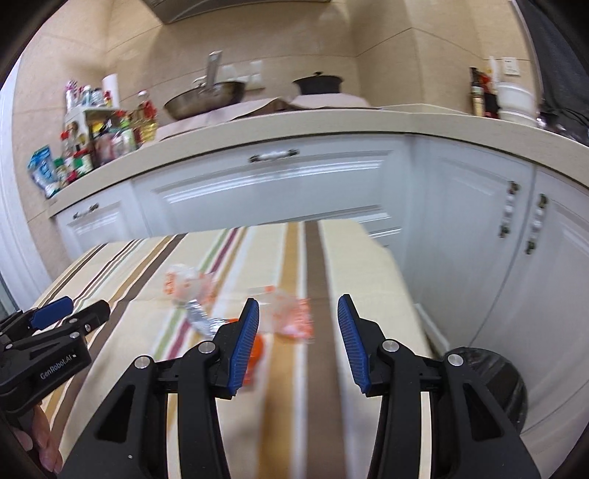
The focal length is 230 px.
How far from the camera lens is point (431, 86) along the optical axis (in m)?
0.529

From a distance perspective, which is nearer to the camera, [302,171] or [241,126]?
[241,126]

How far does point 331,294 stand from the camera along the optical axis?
24.9cm

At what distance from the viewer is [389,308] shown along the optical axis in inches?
8.54

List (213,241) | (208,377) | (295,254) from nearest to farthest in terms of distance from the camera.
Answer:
(208,377) < (295,254) < (213,241)

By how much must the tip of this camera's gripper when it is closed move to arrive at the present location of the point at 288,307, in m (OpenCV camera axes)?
(-0.010, 0.018, 0.074)

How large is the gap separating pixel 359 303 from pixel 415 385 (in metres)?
0.180

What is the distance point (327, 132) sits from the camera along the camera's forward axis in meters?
0.499

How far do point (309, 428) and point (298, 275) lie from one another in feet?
0.623

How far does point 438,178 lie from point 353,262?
0.431m

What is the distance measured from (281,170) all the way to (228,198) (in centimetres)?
15.4

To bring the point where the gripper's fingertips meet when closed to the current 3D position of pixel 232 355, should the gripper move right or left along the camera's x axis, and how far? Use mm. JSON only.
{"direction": "left", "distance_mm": 26}

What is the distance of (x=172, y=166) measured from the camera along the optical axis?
0.478m

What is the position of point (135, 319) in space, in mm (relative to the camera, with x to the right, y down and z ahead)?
(-217, 95, 234)

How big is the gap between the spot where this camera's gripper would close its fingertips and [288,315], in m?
0.073

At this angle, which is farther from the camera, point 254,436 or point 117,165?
point 117,165

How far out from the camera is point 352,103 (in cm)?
60.6

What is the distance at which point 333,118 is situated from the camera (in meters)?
0.483

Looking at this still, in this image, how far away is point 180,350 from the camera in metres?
0.192

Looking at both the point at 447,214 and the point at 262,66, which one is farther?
the point at 262,66

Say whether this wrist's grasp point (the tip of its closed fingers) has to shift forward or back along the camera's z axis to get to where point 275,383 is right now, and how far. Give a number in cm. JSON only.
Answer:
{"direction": "forward", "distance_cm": 3.2}

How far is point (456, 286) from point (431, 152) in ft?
1.237

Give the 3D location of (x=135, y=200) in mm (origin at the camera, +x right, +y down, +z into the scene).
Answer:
(-442, -128, 490)

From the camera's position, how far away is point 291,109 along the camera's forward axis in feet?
1.681

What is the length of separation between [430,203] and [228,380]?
2.229ft

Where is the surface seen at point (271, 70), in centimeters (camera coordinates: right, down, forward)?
(-12.3, -84.4, 82.8)

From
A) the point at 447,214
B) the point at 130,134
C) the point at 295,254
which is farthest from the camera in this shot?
the point at 130,134
